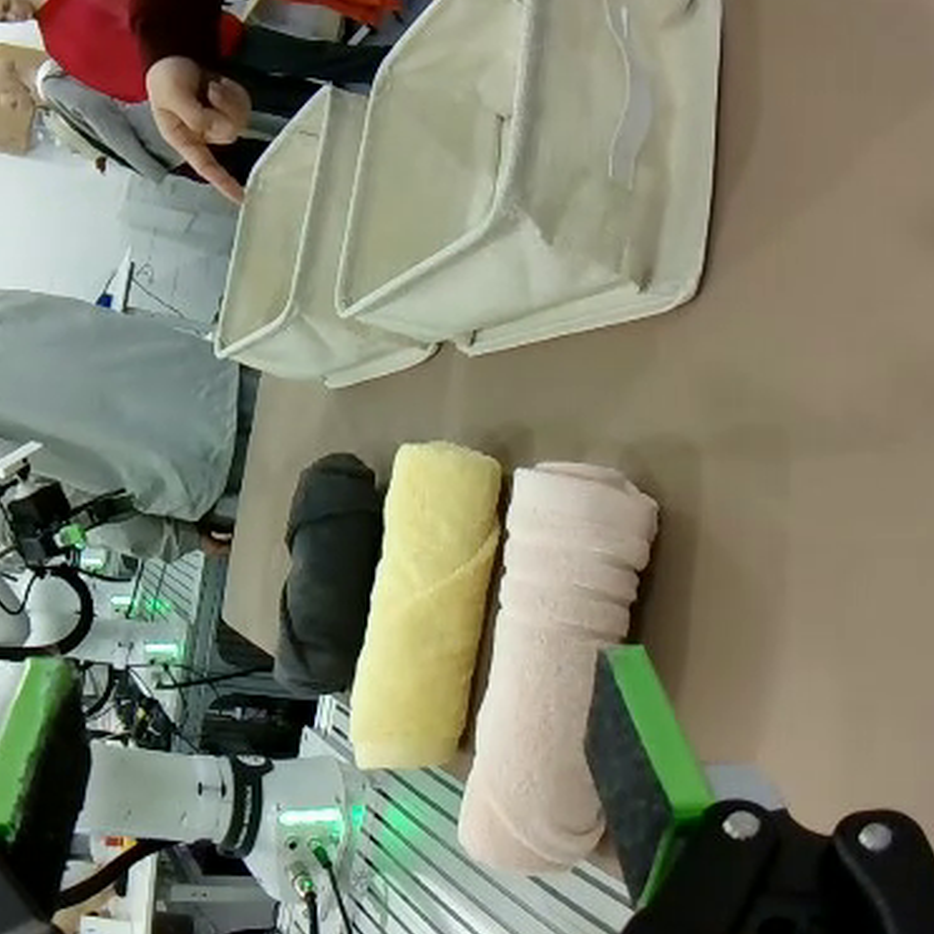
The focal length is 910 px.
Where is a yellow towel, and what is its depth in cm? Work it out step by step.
Location: (429, 607)
Edges: (399, 765), (455, 445)
Size in pixels = √((455 - 399)² + (765 - 445)²) = 325 px
True size ≈ 21.8 cm
Depth = focal length × true size / size in pixels = 910 × 21.8 / 325 = 61.0 cm
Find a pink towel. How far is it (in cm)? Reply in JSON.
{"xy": [580, 524], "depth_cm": 44.8}
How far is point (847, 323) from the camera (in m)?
0.375
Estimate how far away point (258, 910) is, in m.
2.167
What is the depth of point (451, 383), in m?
0.740
